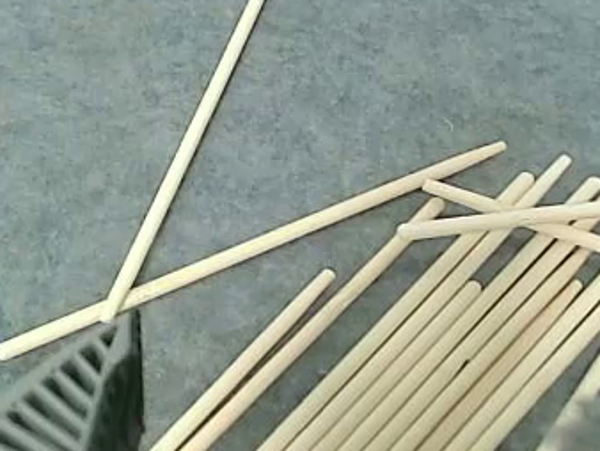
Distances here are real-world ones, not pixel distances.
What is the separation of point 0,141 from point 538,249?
169mm

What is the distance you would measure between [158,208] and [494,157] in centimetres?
11.1

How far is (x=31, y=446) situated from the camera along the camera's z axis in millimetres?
94

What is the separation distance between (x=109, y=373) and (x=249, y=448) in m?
0.129

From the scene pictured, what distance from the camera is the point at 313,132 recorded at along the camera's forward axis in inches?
10.05

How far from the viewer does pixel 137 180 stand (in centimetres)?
23.8

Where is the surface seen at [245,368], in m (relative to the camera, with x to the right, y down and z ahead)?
(-0.016, 0.041, 0.232)

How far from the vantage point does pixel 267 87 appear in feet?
0.835

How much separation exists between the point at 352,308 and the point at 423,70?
0.273ft

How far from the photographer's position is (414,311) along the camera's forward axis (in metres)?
0.250

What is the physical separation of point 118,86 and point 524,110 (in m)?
0.134

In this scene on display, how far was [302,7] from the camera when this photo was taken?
264mm

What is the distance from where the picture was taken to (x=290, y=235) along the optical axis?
0.244m

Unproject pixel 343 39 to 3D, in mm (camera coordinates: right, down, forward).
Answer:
(14, -61, 265)

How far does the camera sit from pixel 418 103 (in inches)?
10.53

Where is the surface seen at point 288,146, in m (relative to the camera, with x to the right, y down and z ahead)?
(-0.004, -0.025, 0.252)

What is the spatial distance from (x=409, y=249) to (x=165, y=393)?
0.282 feet

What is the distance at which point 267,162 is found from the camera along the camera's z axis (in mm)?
249
